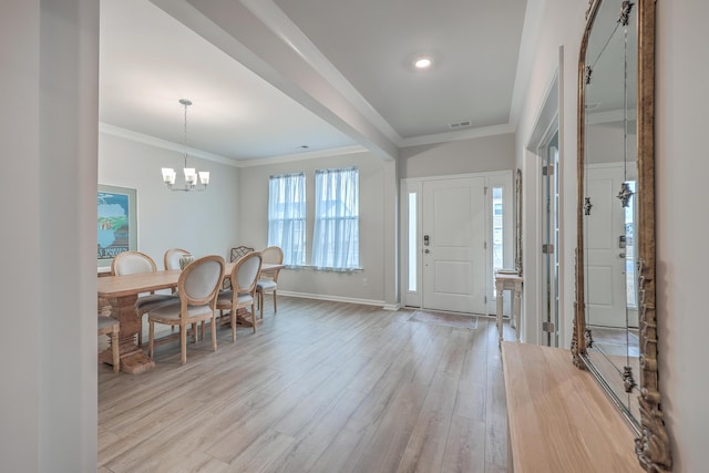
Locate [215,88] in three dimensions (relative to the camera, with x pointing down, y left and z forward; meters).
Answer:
(-1.53, 1.43, 3.17)

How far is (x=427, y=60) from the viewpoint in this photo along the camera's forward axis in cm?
264

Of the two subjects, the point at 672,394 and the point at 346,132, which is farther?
the point at 346,132

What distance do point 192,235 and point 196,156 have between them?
4.67ft

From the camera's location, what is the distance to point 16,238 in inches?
38.7

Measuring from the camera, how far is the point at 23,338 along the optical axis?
1.01 m

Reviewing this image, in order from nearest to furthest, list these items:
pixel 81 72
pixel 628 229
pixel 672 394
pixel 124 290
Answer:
1. pixel 672 394
2. pixel 628 229
3. pixel 81 72
4. pixel 124 290

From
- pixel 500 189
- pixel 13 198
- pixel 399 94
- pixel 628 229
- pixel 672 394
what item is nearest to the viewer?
pixel 672 394

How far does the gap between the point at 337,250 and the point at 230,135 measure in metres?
2.51

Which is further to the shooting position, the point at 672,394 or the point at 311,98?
the point at 311,98

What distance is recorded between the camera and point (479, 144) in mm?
4395

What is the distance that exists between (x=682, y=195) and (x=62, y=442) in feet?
6.46

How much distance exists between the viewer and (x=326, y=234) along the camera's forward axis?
5.53 metres

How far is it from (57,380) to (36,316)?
27 centimetres

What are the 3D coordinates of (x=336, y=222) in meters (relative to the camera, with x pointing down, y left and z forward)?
(-0.25, 0.32, 5.43)

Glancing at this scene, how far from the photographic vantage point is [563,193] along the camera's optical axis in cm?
146

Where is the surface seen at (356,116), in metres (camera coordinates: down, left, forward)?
(-1.38, -0.02, 3.54)

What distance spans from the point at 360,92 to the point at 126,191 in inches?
145

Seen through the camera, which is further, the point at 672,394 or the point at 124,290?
the point at 124,290

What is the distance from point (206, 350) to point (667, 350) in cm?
352

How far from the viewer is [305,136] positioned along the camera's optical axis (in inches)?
189

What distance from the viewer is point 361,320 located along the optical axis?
14.0 ft

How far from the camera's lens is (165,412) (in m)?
2.09
